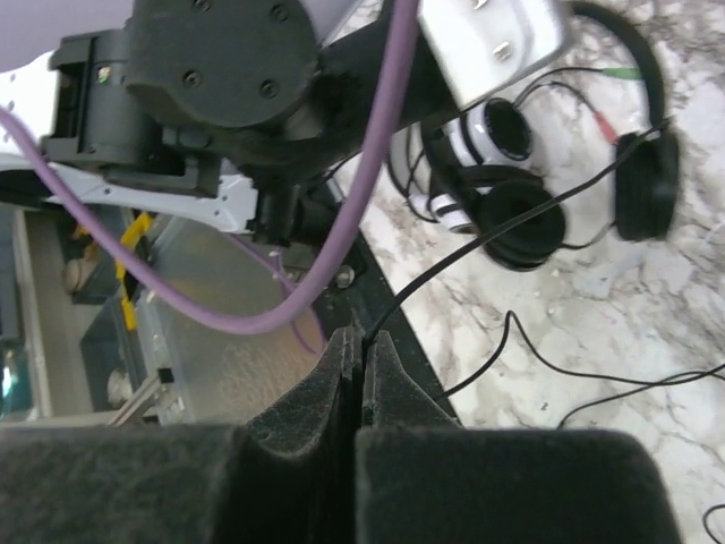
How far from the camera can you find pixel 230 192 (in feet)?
1.785

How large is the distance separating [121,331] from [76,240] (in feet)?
2.115

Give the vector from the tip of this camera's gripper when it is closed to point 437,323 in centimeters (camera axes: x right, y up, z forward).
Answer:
(8.6, -4.0, 41.6)

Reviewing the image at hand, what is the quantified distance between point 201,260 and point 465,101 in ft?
2.592

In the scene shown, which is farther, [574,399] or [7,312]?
[7,312]

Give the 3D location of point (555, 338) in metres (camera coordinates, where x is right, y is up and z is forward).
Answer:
(0.190, -0.065, 0.473)

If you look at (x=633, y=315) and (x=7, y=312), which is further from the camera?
(x=7, y=312)

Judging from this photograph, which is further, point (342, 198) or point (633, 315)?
point (342, 198)

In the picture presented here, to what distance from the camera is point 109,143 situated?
9.55 inches

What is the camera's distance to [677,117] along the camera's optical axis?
0.419m

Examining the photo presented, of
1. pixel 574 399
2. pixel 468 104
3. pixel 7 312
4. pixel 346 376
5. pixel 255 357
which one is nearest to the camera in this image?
pixel 346 376

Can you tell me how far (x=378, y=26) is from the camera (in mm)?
243

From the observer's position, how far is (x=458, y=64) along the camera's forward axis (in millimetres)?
185

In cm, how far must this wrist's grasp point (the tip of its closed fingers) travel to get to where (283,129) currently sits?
9.2

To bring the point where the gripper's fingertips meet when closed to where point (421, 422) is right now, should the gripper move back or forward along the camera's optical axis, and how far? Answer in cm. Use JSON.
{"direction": "back", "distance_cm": 7.2}

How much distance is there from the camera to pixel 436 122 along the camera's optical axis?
0.935 ft

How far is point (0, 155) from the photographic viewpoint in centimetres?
30.9

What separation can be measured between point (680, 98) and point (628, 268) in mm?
156

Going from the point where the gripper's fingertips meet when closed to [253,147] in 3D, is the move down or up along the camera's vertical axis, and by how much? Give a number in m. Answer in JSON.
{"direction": "up", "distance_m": 0.071}

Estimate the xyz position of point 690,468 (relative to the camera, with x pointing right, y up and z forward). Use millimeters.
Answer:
(272, -163, 389)

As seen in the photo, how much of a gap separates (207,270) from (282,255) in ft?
0.685

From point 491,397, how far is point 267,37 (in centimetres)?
43.3

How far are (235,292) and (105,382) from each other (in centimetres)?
210.9

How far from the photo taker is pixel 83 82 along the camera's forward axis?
0.842ft

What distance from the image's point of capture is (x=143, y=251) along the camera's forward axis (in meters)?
1.028

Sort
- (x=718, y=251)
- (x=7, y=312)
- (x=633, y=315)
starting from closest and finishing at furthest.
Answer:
(x=718, y=251) → (x=633, y=315) → (x=7, y=312)

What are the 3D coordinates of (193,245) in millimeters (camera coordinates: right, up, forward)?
(-314, 49, 929)
